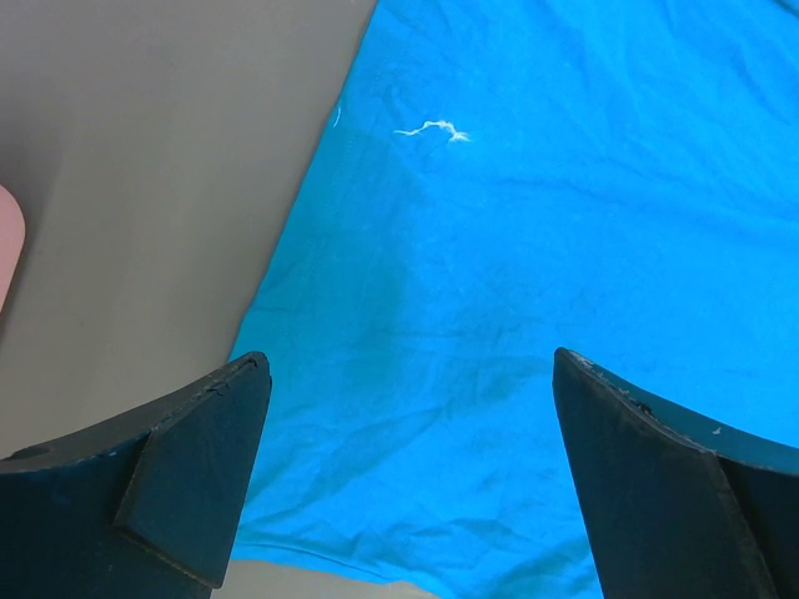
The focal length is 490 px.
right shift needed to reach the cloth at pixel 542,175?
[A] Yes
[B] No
A
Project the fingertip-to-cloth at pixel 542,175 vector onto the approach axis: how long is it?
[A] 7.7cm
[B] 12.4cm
B
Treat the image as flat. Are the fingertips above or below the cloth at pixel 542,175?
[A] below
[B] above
A
